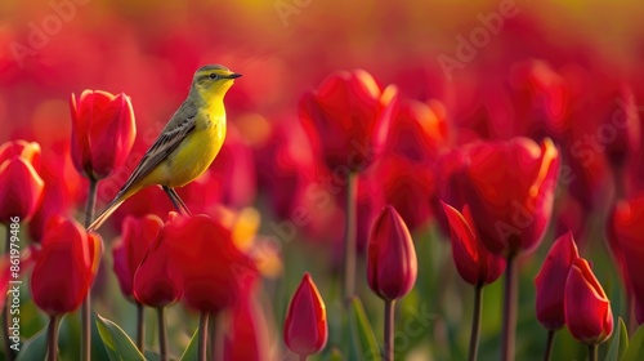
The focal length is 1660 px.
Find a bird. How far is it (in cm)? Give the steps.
Position in the image: (182, 142)
Endpoints: (90, 231), (235, 72)
Size in pixels = √((235 - 90)² + (231 - 72)²) = 215 px
True size ≈ 14.9 cm
Distance = focal length · true size / size in pixels = 1660 · 14.9 / 215 = 115.0 cm
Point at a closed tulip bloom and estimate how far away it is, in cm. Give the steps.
Position in the image: (509, 191)
Endpoints: (508, 254), (510, 139)
Size in pixels = √((510 - 508)² + (254 - 139)²) = 115 px
True size ≈ 7.5 cm
Distance = focal length · true size / size in pixels = 1660 · 7.5 / 115 = 108.3 cm
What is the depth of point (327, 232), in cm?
143.0
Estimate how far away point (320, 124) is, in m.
1.265
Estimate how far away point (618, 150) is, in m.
1.373
